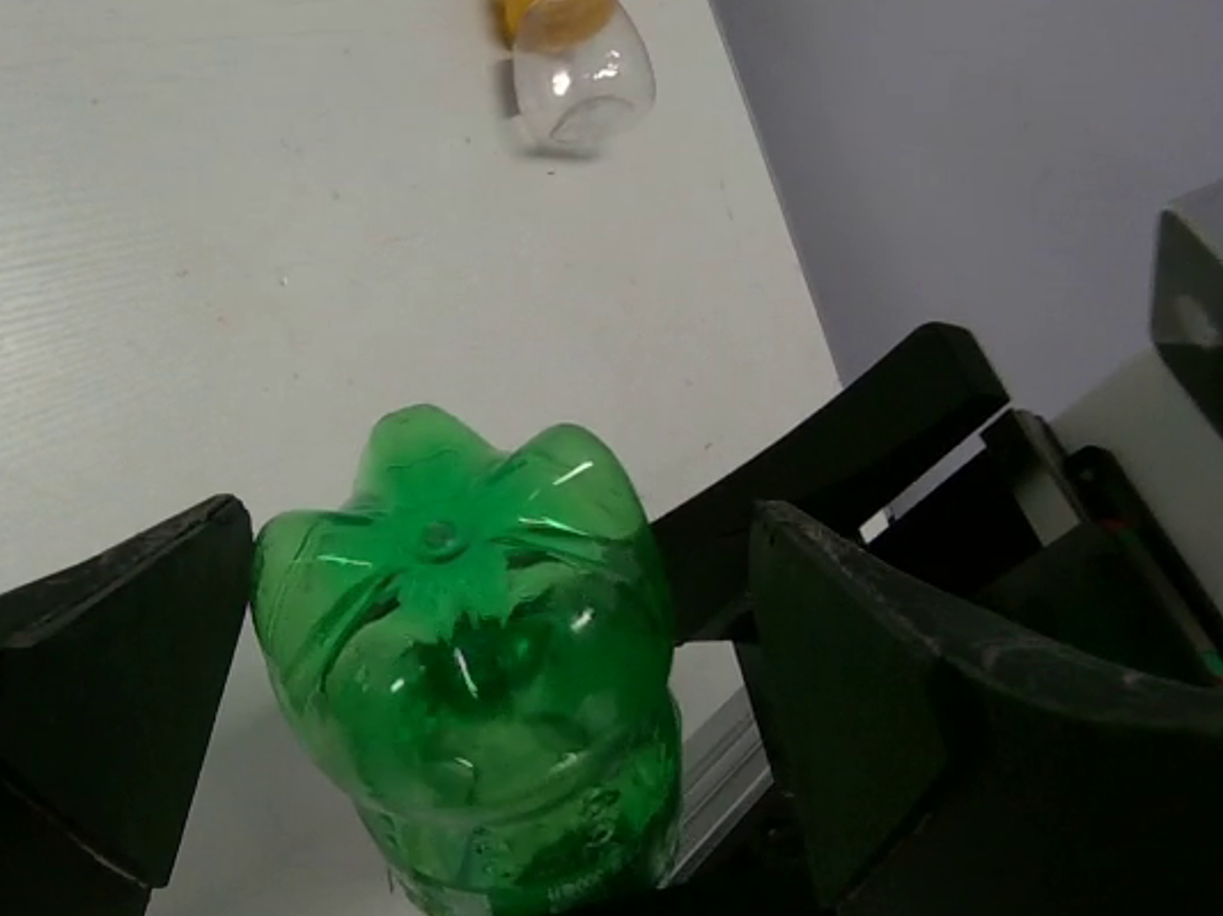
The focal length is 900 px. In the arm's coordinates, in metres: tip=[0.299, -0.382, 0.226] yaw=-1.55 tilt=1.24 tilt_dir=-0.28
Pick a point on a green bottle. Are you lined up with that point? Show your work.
Green bottle: at (466, 627)
Spot straight below the gripper: (496, 518)
Offset right in the picture ~ -0.019 m
Offset up in the picture ~ -0.019 m
Picture right, in the arm's axes = (cos(yaw), sin(yaw)) = (cos(-1.55), sin(-1.55)) = (0.021, -1.000)
Picture up, in the arm's axes = (-sin(yaw), cos(yaw)) = (1.000, 0.021)
Move = offset right * picture right + offset up * picture up = -0.019 * (0.021, -1.000) + (-0.019) * (1.000, 0.021) = (-0.019, 0.019) m
Goal = tip + move = (0.299, -0.382) + (-0.019, 0.019) = (0.280, -0.363) m
Distance to move = sqrt((-0.019)**2 + 0.019**2) = 0.027 m
Lined up (within 0.02 m)? 0.027 >= 0.02, so no
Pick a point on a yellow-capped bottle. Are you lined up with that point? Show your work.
Yellow-capped bottle: at (579, 53)
Spot straight below the gripper: (496, 518)
Offset right in the picture ~ 0.168 m
Offset up in the picture ~ 0.253 m
Picture right, in the arm's axes = (cos(yaw), sin(yaw)) = (cos(-1.55), sin(-1.55)) = (0.021, -1.000)
Picture up, in the arm's axes = (-sin(yaw), cos(yaw)) = (1.000, 0.021)
Move = offset right * picture right + offset up * picture up = 0.168 * (0.021, -1.000) + 0.253 * (1.000, 0.021) = (0.257, -0.163) m
Goal = tip + move = (0.299, -0.382) + (0.257, -0.163) = (0.556, -0.545) m
Distance to move = sqrt(0.257**2 + (-0.163)**2) = 0.304 m
Lined up (within 0.02 m)? 0.304 >= 0.02, so no
